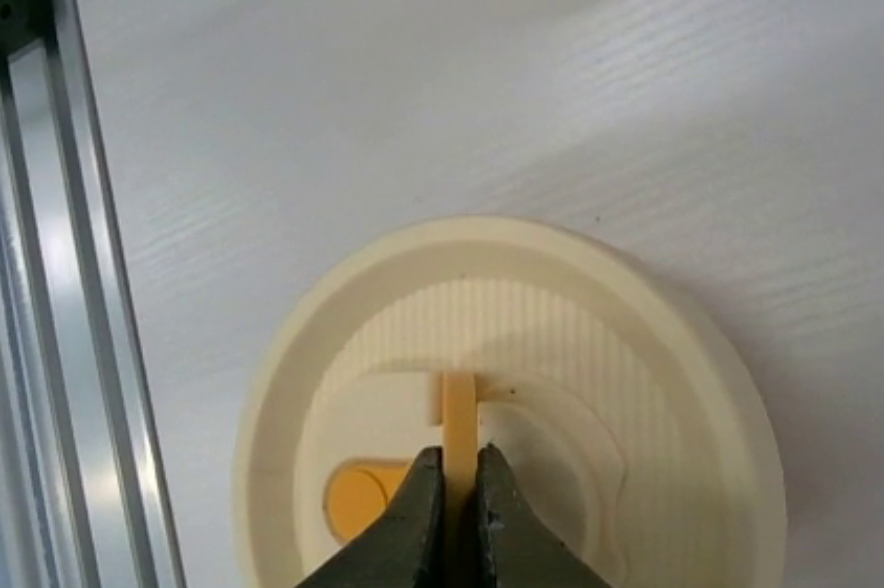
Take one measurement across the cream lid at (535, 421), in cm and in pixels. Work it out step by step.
True size ≈ 11.2 cm
Opposite edges: (247, 402), (772, 438)
Apparent size = √((772 − 247)² + (438 − 402)²) = 526 px
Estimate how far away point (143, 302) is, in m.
0.317
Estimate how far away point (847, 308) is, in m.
0.215
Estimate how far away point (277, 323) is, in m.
0.291
